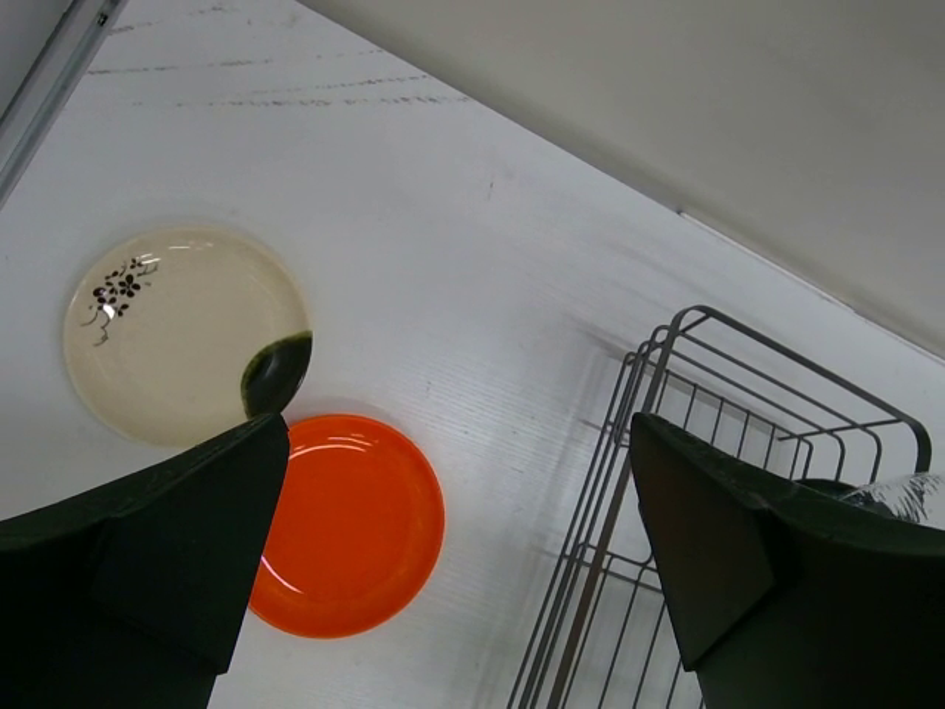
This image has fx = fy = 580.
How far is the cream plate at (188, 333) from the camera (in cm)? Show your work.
True span ≈ 15.3 cm
Edge pixels: (71, 377), (296, 289)
Span in the image = √((296 − 71)² + (377 − 289)²) = 242 px
Depth = focal length × true span ÷ span in the image = 580 × 15.3 ÷ 242 = 36.7 cm
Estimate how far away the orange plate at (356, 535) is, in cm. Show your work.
True span ≈ 14.9 cm
Edge pixels: (330, 637), (380, 423)
Span in the image = √((380 − 330)² + (637 − 423)²) = 220 px
Depth = focal length × true span ÷ span in the image = 580 × 14.9 ÷ 220 = 39.3 cm
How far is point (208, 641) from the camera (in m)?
0.105
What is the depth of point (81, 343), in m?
0.372
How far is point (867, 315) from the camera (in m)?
0.596
